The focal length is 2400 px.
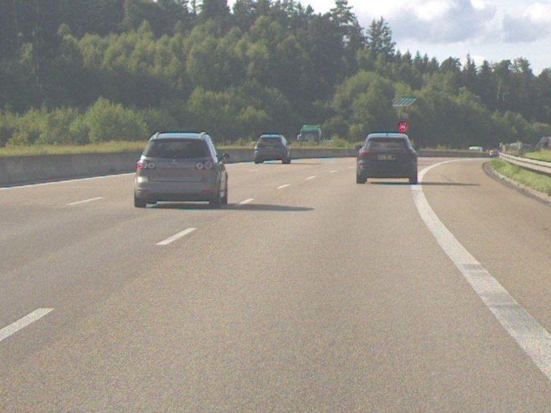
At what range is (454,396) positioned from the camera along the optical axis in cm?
1376

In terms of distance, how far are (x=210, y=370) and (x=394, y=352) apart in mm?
1791

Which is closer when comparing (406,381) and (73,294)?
(406,381)

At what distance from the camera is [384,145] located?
74695mm

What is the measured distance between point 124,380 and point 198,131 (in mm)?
32925

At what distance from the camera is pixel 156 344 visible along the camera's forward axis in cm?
1701

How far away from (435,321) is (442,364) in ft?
11.7

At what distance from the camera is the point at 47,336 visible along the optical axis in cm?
1753

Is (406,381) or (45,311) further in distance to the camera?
(45,311)

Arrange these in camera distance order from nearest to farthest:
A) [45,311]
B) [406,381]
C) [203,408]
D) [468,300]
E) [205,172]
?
1. [203,408]
2. [406,381]
3. [45,311]
4. [468,300]
5. [205,172]

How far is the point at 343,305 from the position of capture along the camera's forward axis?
20.8 meters

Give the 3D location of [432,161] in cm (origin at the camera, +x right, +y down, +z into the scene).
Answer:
(486, -137, 7413)

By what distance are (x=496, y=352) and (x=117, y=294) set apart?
6.28 meters

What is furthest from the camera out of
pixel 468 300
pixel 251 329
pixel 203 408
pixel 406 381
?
pixel 468 300

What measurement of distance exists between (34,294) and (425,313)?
4.03m

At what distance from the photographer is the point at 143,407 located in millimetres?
13267

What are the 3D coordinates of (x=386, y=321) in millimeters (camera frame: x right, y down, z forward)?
(878, 905, 19025)

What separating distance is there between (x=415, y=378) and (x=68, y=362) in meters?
2.41

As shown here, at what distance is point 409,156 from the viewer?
74349 millimetres

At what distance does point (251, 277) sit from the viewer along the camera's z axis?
24749 mm

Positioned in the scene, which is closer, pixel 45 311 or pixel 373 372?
pixel 373 372

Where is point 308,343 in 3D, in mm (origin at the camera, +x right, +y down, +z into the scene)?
(237, 972, 17103)

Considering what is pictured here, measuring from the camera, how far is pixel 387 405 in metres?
13.3
